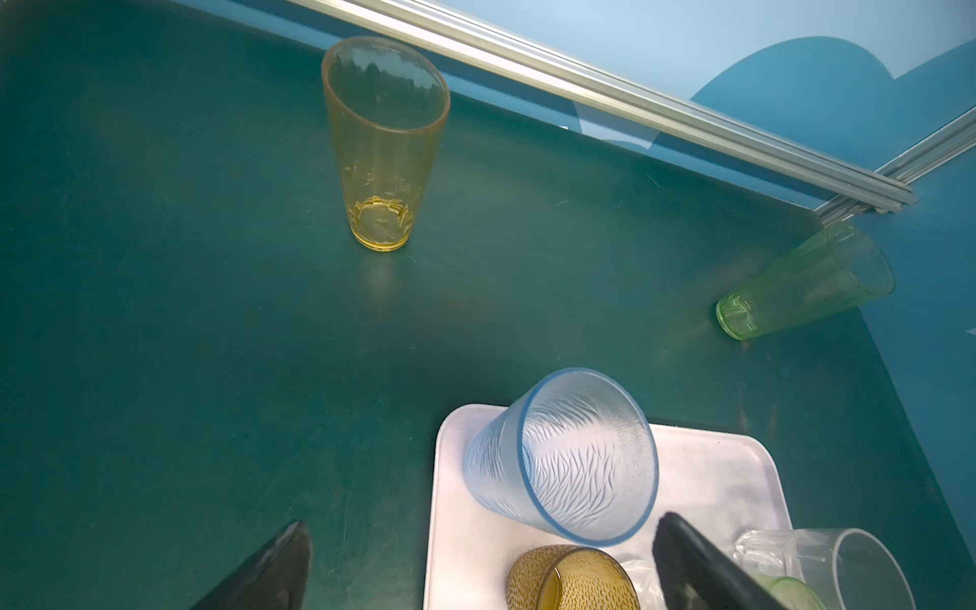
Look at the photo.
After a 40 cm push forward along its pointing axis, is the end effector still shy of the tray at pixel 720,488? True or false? false
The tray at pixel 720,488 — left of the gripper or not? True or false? false
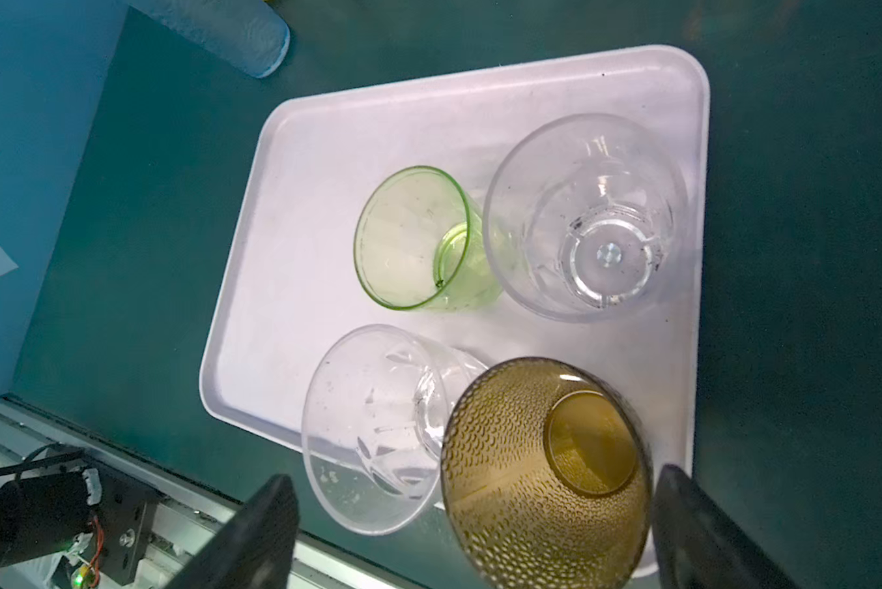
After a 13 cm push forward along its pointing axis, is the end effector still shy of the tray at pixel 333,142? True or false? true
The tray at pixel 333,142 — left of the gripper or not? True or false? true
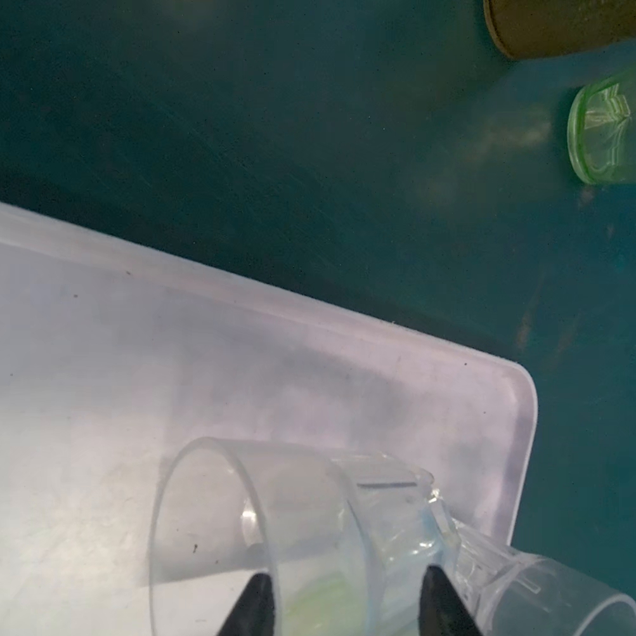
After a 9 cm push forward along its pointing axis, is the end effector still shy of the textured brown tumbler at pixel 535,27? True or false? true
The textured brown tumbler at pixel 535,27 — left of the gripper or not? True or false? false
